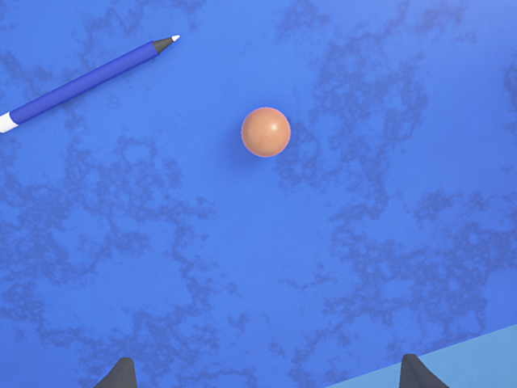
Horizontally, the pen is offset from the gripper to the left.
The sideways correction needed to align the end effector with the spot at pixel x=45, y=381 is 148 millimeters to the left.
The move that takes the tool tip to the spot at pixel x=279, y=132, in its own frame, is 7 millimeters to the right, 67 millimeters up and 86 millimeters forward.
Depth aside, aligning with the spot at pixel x=167, y=174 needs a move of 55 millimeters to the left and 40 millimeters up.
Right now, the ball is 108 millimeters from the gripper tips.
